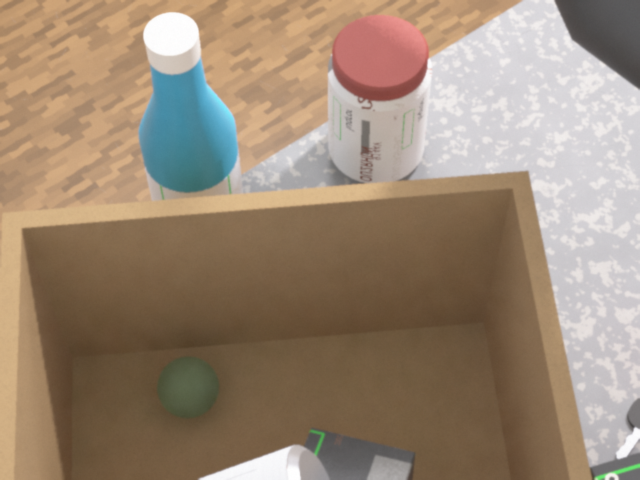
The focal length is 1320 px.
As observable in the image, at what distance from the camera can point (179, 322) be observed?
2.793ft

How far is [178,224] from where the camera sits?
74.9 cm

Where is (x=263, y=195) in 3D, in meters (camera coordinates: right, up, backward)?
(-0.032, 0.025, -0.747)

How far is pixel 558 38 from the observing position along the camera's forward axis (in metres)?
1.02

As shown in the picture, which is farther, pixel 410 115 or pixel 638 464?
pixel 410 115

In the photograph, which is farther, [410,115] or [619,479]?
[410,115]

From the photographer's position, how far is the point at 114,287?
80.5 cm

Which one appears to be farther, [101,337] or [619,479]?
[101,337]

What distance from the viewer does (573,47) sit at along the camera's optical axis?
3.333ft

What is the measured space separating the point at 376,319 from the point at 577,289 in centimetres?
14.5

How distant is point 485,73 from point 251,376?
307 millimetres

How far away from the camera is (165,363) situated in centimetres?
87.8

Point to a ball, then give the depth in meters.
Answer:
[188,387], 0.828 meters

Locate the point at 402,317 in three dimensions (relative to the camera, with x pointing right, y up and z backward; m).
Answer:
(0.055, -0.051, -0.874)

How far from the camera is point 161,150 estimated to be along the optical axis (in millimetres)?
788

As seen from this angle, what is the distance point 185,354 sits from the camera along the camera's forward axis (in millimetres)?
881

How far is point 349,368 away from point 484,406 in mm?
92

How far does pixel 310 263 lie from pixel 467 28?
1399mm
